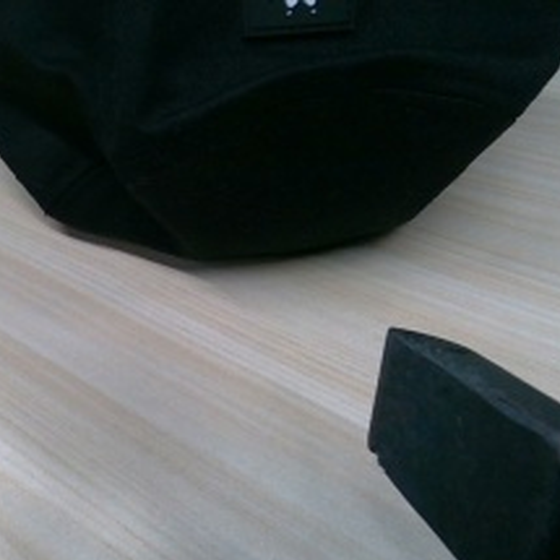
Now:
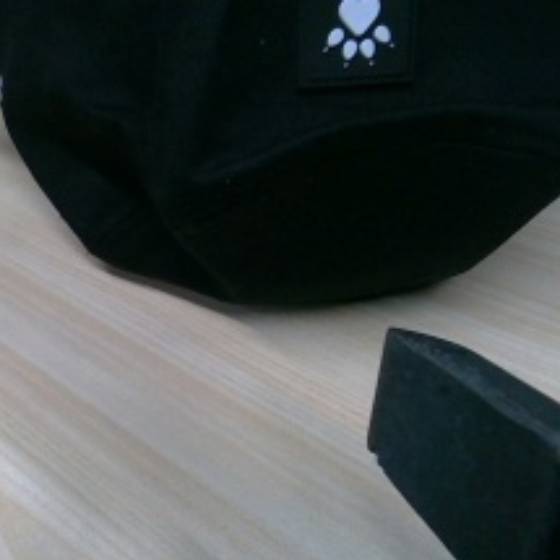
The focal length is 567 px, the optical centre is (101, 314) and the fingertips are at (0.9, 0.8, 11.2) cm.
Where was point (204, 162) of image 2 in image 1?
[153, 111]
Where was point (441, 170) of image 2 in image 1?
[381, 117]
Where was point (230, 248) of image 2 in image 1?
[184, 201]
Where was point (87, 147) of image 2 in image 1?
[38, 104]
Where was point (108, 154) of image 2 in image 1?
[59, 111]
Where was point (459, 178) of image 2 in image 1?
[398, 124]
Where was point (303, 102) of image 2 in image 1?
[248, 50]
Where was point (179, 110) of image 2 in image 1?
[127, 60]
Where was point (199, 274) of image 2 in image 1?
[154, 230]
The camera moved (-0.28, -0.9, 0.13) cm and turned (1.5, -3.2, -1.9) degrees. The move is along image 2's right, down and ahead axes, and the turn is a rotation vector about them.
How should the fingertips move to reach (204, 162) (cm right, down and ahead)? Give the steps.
In image 1: (153, 111)
Lens distortion: small
Corrected for the turn = (153, 111) rotated by (-1.5, 3.2, 1.9) degrees = (191, 129)
Shift in y = 129 - 162 = -33 px
Pixels from centre = 129 - 314 = -185 px
Depth = (focal length × move down - pixels from centre × move ahead) / shift = (567 × (-0.9) - (-185) × 0.13) / (-33) = (-510.3 - (-24.05)) / (-33) = -486.25 / (-33) = 14.7 cm
Right of the camera = (x - centre x) × depth / focal length = (204 - 101) × 14.7 / 567 = 2.7 cm
Down from the camera = (y - centre y) × depth / focal length = (162 - 314) × 14.7 / 567 = -3.9 cm
Offset = (right, down, depth) - fingertips = (2.7, -3.9, 14.7) - (0.9, 0.8, 11.2) = (1.8, -4.7, 3.5) cm
Would the fingertips close on that exact spot? no
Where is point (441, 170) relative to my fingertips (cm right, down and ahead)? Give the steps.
In image 1: (381, 117)
Lens distortion: small
Corrected for the turn = (381, 117) rotated by (-1.5, 3.2, 1.9) degrees = (425, 138)
Shift in y = 138 - 170 = -32 px
Pixels from centre = 138 - 314 = -176 px
Depth = (focal length × move down - pixels from centre × move ahead) / shift = (567 × (-0.9) - (-176) × 0.13) / (-32) = (-510.3 - (-22.88)) / (-32) = -487.42 / (-32) = 15.2 cm
Right of the camera = (x - centre x) × depth / focal length = (441 - 101) × 15.2 / 567 = 9.1 cm
Down from the camera = (y - centre y) × depth / focal length = (170 - 314) × 15.2 / 567 = -3.9 cm
Offset = (right, down, depth) - fingertips = (9.1, -3.9, 15.2) - (0.9, 0.8, 11.2) = (8.2, -4.7, 4.0) cm
Would the fingertips close on that exact spot? no
